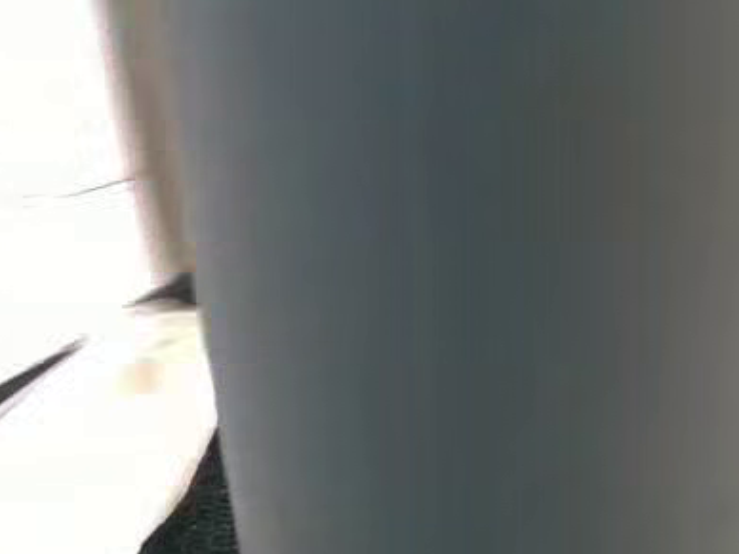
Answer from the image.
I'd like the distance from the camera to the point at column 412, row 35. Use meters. 0.043 meters
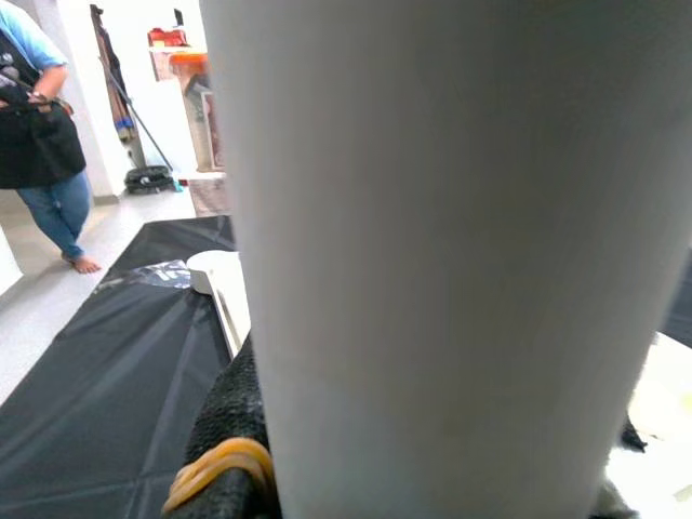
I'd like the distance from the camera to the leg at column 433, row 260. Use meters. 0.048 meters
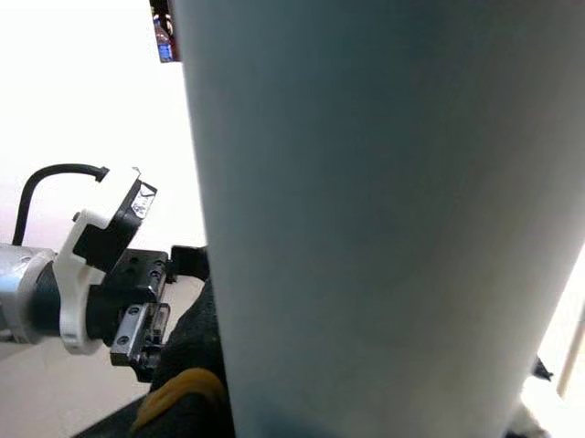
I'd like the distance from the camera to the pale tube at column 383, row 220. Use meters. 0.044 meters
